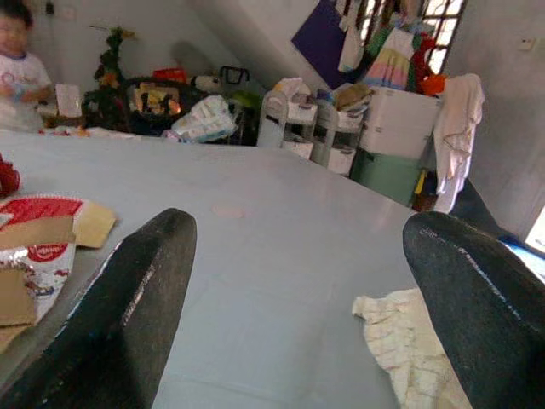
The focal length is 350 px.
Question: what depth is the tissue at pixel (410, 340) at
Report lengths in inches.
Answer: 9.9

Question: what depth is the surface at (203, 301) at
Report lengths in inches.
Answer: 11.4

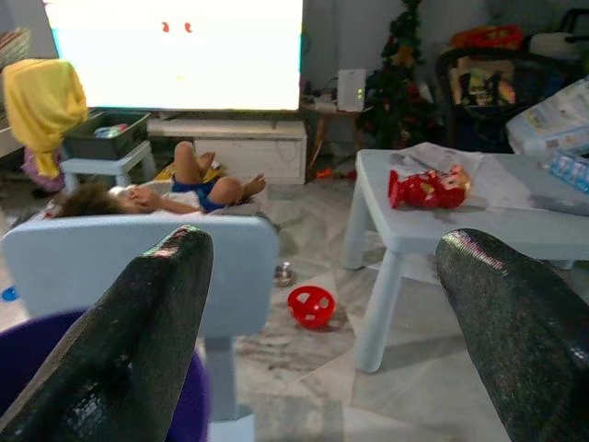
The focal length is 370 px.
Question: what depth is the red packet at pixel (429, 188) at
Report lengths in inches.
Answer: 33.4

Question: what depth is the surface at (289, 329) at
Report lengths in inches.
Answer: 44.8

